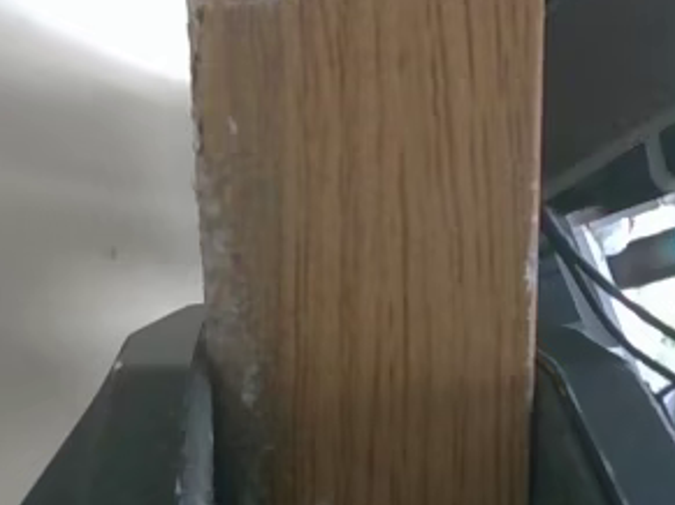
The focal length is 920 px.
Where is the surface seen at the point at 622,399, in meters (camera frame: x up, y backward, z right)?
(-0.011, -0.073, 0.022)

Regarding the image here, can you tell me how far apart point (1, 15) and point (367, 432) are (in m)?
0.144

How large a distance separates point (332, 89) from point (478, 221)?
0.049ft

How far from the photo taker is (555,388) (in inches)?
2.93

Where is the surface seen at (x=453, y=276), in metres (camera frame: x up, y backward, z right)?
(-0.002, -0.071, 0.009)

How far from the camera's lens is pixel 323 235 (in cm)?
7.0

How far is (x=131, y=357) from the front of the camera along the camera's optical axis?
0.251 feet

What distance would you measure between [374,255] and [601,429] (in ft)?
0.069

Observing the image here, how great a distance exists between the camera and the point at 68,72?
0.194 meters

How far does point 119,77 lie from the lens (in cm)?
20.9

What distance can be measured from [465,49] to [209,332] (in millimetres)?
30

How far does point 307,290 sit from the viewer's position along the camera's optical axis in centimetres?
7.0

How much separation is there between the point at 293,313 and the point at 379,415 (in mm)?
10

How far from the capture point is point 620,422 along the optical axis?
70 millimetres

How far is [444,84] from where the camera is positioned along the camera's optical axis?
0.231 feet

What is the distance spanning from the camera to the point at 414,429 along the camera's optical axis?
72mm

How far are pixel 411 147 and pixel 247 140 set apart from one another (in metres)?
0.012

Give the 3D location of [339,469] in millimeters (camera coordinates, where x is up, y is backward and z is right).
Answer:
(-17, -72, 0)
